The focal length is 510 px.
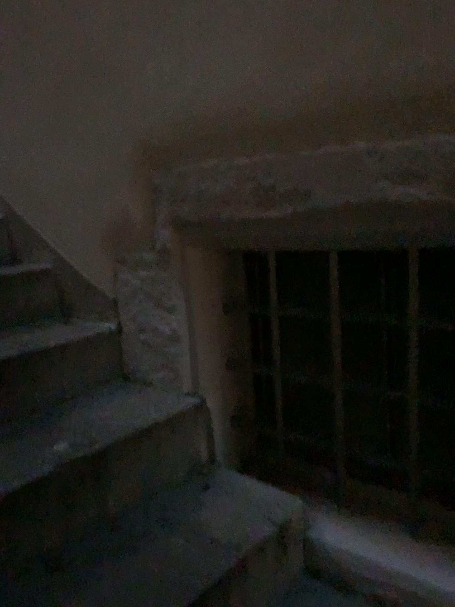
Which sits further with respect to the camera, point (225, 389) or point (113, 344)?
point (113, 344)

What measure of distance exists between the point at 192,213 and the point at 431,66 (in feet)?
2.04

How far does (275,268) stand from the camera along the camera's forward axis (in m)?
1.26

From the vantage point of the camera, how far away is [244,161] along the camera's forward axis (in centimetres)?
111

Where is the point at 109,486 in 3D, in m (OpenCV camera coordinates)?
(-0.26, 0.42, 1.14)

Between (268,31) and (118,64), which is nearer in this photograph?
(268,31)

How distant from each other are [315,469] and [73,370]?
0.72m

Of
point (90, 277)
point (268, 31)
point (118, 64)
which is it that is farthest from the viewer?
point (90, 277)

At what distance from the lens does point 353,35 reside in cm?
90

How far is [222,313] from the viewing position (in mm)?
1395

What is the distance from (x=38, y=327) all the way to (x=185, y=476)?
604mm

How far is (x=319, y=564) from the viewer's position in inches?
45.9

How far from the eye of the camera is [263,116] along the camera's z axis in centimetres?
105

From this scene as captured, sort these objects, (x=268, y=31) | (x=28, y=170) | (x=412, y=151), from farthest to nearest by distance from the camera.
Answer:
(x=28, y=170)
(x=268, y=31)
(x=412, y=151)

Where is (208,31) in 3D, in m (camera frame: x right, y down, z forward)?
(-0.04, -0.58, 1.12)

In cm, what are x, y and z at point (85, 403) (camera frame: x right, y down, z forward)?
(-37, 28, 135)

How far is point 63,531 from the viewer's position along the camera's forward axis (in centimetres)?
107

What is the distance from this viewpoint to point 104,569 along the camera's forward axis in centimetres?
98

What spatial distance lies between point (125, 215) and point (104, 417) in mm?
558

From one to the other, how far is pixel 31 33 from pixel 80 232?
2.19 feet

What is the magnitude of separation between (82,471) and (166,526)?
22cm

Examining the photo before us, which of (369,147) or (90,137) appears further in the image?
(90,137)

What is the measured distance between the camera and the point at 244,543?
3.50ft
